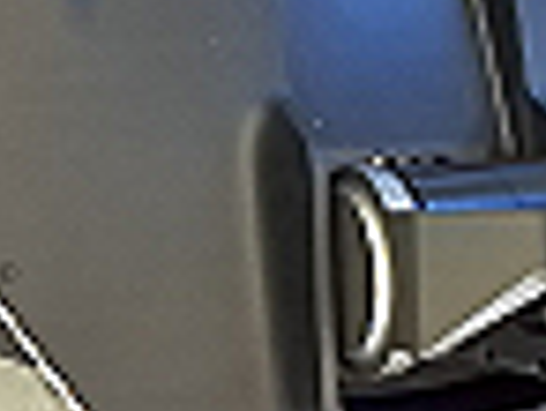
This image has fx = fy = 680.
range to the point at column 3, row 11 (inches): 15.7
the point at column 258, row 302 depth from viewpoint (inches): 16.2
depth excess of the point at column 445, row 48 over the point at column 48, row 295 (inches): 5.7
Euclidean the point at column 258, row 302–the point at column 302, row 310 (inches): 1.1
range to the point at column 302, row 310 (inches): 15.9
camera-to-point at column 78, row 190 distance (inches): 15.7
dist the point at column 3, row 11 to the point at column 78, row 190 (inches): 4.5
